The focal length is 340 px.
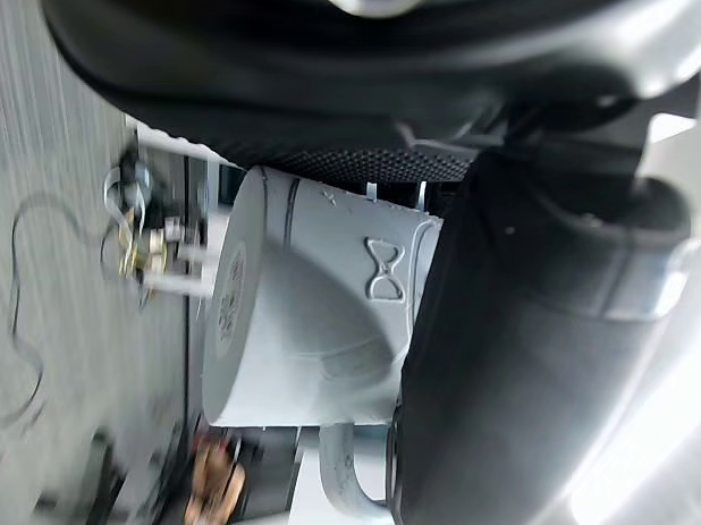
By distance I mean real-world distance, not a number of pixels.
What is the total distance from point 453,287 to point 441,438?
0.026 metres

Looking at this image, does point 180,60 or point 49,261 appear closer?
point 180,60

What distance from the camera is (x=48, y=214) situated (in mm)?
1171

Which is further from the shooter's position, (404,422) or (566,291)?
(404,422)

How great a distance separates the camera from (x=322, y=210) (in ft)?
0.257

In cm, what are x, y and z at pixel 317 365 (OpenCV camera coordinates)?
(-0.7, 2.3, 7.4)

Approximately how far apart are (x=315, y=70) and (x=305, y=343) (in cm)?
5.1

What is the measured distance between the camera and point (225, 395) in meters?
0.075

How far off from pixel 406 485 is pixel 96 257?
5.794 ft

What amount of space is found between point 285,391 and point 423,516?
0.120 feet

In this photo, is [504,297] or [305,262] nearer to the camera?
[504,297]

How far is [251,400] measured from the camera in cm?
7.4

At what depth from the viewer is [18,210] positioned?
1052 mm

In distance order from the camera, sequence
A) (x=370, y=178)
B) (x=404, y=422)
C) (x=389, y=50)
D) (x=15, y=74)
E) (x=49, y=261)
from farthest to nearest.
(x=49, y=261)
(x=15, y=74)
(x=370, y=178)
(x=404, y=422)
(x=389, y=50)

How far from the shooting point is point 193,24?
42 millimetres

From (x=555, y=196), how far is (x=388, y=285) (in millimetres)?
41

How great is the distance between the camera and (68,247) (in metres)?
1.298

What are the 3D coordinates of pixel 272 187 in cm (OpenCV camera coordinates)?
(-1.7, -1.6, 7.6)

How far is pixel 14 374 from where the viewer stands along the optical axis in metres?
1.131

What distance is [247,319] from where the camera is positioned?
0.237 feet

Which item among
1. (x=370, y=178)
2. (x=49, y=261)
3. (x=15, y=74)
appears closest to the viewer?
(x=370, y=178)

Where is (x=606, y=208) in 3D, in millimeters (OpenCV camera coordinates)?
(31, -7, 40)

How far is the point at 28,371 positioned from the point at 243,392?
1.592 meters
